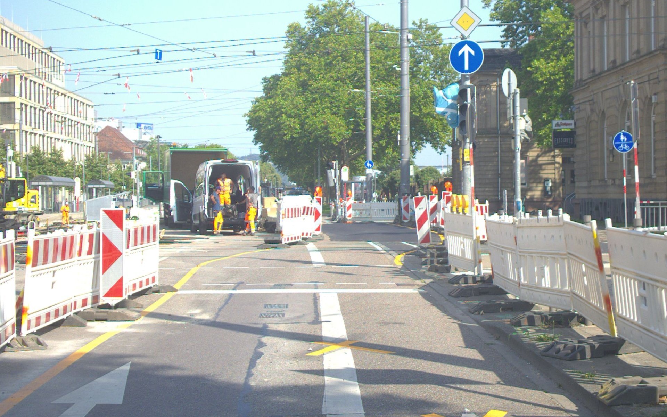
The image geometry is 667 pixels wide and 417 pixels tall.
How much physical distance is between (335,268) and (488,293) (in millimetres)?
5945

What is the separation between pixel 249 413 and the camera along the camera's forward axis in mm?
8102

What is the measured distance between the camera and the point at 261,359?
10.4 m

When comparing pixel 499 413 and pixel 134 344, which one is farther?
pixel 134 344

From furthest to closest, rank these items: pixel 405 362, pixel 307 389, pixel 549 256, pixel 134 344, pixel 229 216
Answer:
pixel 229 216, pixel 549 256, pixel 134 344, pixel 405 362, pixel 307 389

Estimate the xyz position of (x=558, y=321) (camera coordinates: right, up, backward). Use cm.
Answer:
(227, -117, -1188)

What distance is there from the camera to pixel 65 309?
1250cm

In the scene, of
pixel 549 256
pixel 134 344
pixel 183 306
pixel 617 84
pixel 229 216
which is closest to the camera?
pixel 134 344

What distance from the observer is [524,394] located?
28.5 ft

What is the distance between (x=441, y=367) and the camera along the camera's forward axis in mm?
9918

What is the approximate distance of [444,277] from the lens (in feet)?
63.4

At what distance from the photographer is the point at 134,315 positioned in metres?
13.6

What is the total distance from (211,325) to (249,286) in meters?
4.33

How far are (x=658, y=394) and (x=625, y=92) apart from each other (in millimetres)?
40010

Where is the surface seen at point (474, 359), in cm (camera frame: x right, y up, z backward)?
(125, -134, -1038)

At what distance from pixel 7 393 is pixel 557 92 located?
223ft

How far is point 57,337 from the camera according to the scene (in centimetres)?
1184

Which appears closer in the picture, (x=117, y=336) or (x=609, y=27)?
(x=117, y=336)

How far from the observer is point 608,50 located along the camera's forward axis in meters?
49.1

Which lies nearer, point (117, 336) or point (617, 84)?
point (117, 336)

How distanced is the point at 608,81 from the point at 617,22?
236cm

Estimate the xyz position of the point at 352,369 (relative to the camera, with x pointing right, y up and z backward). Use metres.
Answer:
(0.17, -1.34, -9.76)

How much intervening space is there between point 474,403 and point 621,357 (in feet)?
6.25
